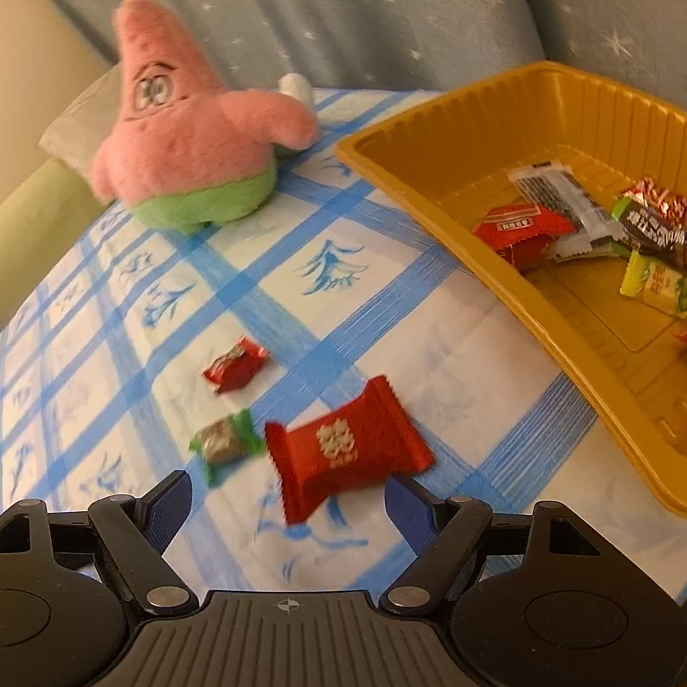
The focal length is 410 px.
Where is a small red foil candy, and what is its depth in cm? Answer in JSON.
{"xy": [237, 366], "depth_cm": 24.3}
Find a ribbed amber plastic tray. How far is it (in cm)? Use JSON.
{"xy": [580, 379], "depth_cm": 9.6}
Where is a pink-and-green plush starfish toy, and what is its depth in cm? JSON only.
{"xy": [190, 143], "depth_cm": 28.8}
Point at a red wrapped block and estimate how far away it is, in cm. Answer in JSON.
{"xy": [523, 228], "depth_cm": 16.0}
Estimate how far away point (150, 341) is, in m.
0.331
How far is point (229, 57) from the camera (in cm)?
68.0
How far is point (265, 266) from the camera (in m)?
0.309
